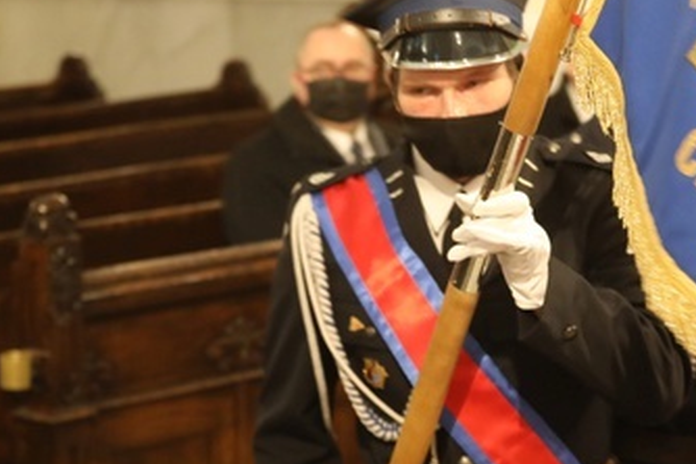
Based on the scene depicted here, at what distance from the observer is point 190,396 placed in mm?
4788

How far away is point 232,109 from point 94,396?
4.05 meters

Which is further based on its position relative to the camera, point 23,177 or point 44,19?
point 44,19

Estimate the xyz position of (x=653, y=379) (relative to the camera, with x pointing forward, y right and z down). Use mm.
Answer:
(2818, 389, 188)

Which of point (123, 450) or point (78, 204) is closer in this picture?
point (123, 450)

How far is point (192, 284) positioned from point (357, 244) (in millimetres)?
1901

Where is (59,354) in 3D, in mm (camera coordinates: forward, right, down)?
(4546, -587, 250)

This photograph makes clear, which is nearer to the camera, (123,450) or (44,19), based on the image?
(123,450)

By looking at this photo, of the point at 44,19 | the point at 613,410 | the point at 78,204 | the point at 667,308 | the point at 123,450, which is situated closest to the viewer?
the point at 667,308

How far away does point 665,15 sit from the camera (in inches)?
105

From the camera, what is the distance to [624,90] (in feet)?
8.78

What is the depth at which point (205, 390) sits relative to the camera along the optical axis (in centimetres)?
481

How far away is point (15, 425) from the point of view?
15.1ft

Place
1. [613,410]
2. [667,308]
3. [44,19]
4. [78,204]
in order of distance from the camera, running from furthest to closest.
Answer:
[44,19] → [78,204] → [613,410] → [667,308]

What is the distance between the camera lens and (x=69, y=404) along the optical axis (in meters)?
4.56

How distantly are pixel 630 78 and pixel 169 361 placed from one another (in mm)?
2270

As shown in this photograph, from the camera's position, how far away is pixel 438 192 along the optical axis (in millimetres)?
2953

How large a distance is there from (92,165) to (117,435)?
9.08 ft

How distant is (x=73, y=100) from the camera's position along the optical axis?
29.7 feet

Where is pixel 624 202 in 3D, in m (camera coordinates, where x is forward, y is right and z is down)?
(2.66, 0.33, -0.04)

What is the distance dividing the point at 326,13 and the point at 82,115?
2480mm

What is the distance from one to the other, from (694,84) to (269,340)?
755mm

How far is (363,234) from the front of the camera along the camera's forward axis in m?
2.96
